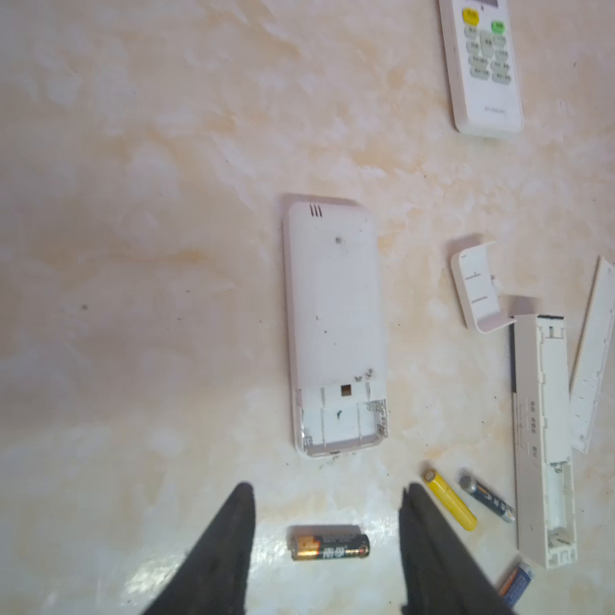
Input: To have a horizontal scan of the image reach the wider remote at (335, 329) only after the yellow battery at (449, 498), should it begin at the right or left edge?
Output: Right.
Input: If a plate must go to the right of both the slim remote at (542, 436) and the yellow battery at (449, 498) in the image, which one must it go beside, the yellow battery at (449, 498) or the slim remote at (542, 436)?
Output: The slim remote.
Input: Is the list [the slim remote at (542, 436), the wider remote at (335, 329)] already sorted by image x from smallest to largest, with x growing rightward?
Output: No.
